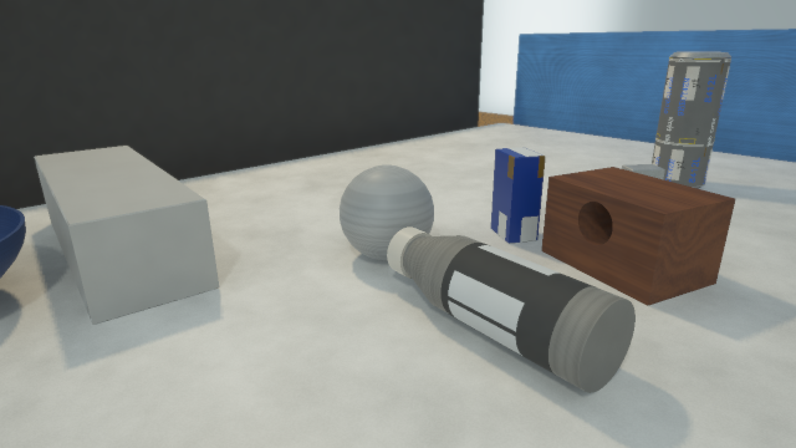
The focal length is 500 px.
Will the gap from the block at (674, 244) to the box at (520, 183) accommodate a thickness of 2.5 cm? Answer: no
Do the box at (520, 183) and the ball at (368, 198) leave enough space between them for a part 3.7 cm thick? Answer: yes
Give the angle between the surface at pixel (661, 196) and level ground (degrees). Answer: 0°
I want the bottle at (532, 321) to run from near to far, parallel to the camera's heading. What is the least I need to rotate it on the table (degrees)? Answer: 38°
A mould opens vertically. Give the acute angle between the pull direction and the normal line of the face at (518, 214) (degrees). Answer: 90°
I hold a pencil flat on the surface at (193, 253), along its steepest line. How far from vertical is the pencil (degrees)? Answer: 0°
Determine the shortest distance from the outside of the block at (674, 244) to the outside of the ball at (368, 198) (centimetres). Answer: 8.1 cm
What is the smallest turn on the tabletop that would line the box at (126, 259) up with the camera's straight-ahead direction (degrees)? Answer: 38°
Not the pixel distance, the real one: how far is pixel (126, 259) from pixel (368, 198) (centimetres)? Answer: 14.4 cm
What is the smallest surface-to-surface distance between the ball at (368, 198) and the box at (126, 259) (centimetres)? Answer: 8.3 cm
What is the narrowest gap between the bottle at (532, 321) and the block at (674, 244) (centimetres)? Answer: 6.7 cm
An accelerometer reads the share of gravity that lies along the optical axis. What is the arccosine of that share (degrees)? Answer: 70°
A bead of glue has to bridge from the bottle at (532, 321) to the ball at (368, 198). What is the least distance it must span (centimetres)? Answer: 0.6 cm
